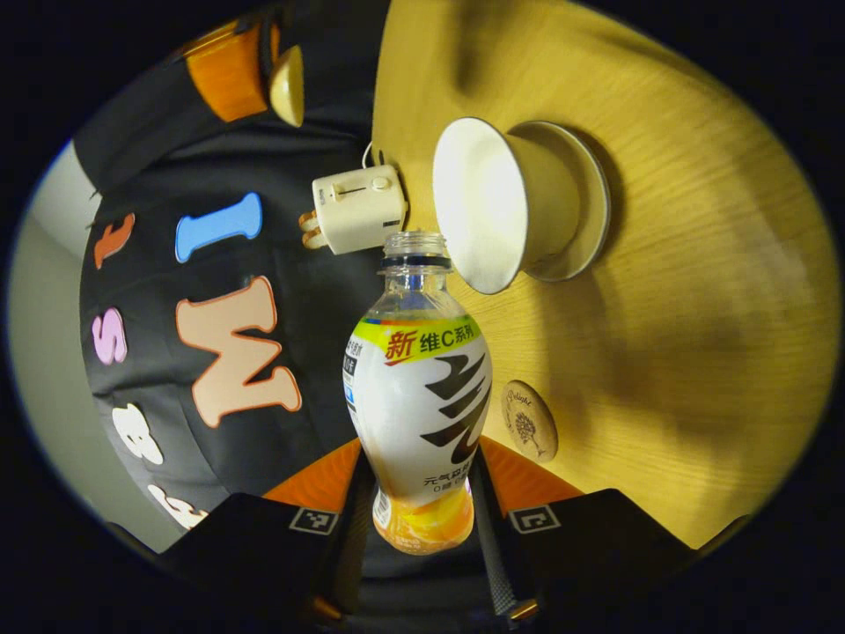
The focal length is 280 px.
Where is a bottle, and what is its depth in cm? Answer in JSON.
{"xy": [421, 397], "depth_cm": 8.4}
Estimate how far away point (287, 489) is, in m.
0.078
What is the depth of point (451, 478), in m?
0.097
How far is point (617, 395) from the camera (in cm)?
13.6
